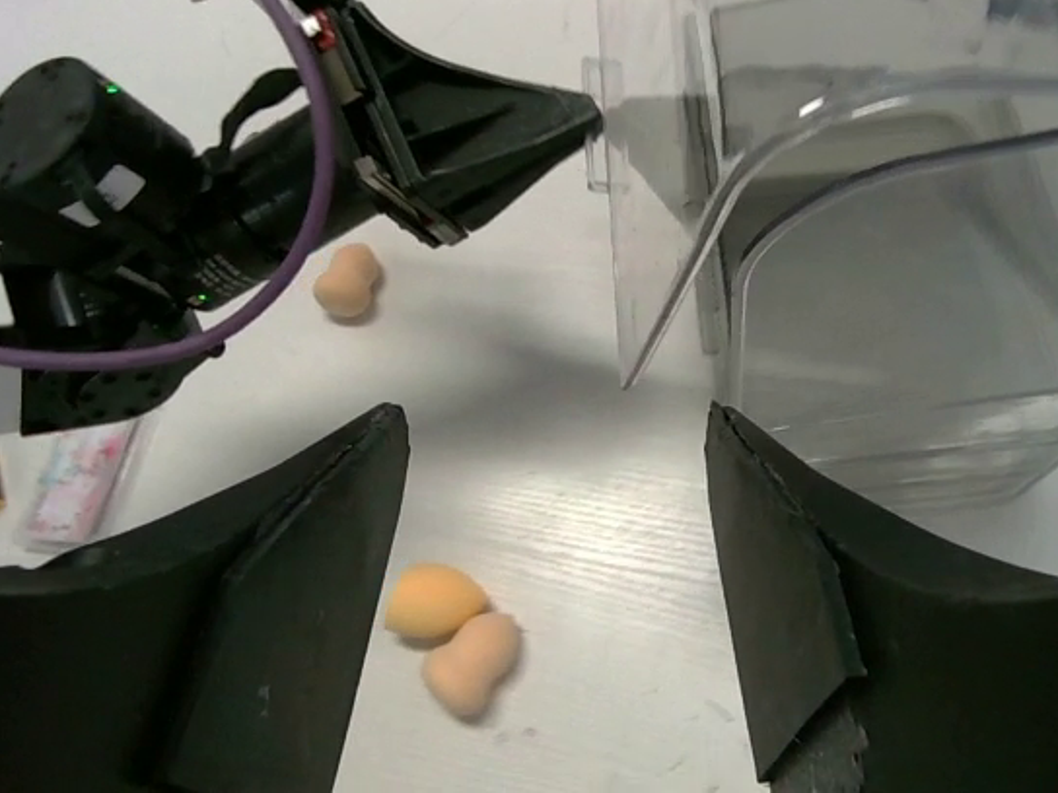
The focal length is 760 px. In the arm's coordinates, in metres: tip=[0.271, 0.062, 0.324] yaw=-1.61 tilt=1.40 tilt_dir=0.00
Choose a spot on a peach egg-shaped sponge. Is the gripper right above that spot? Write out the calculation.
Peach egg-shaped sponge: at (434, 599)
Spot straight below the gripper: (667, 639)
Gap right in the picture ≈ -0.125 m
Gap up in the picture ≈ 0.017 m
Picture right, in the arm's axes = (cos(yaw), sin(yaw)) = (cos(-1.61), sin(-1.61)) = (-0.039, -0.999)
Picture up, in the arm's axes = (-sin(yaw), cos(yaw)) = (0.999, -0.039)
Move = gap right × picture right + gap up × picture up = -0.125 × (-0.039, -0.999) + 0.017 × (0.999, -0.039) = (0.022, 0.124) m
New position = tip + move = (0.271, 0.062) + (0.022, 0.124) = (0.293, 0.186) m
Length of the move = √(0.022² + 0.124²) = 0.126 m
Lined up (within 0.02 m)? 0.126 ≥ 0.02, so no
